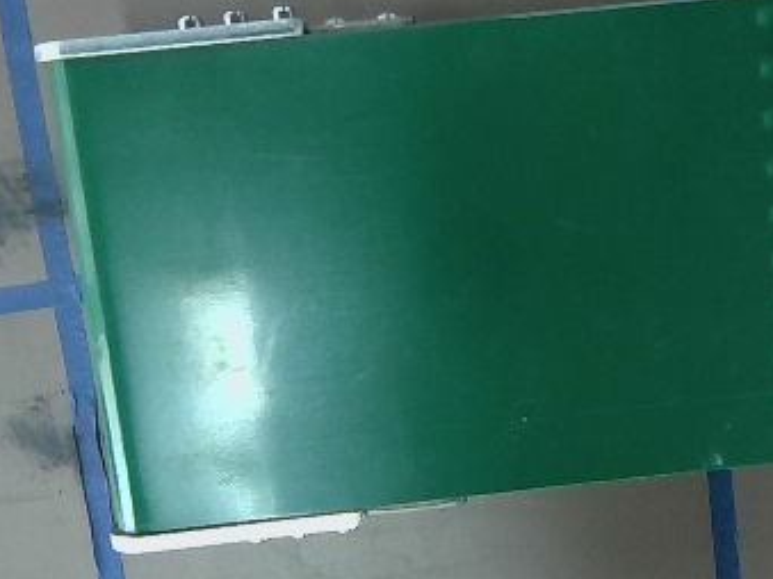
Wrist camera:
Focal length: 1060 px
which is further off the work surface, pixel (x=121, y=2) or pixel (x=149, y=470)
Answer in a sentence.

Pixel (x=149, y=470) is higher.

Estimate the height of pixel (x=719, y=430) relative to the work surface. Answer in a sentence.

Its height is 69 mm.

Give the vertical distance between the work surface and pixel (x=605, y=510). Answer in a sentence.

It's 0 mm up.

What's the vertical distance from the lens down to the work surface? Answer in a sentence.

It's 398 mm up.

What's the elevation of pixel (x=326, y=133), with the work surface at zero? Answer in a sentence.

Its height is 69 mm.

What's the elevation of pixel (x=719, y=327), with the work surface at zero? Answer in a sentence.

Its height is 68 mm.

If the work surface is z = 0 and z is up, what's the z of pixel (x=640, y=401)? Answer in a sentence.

Its height is 69 mm.

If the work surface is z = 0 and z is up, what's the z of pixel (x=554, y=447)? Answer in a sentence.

Its height is 70 mm.

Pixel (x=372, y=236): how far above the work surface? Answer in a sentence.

Its height is 68 mm.

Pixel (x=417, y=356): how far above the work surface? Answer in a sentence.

Its height is 69 mm.

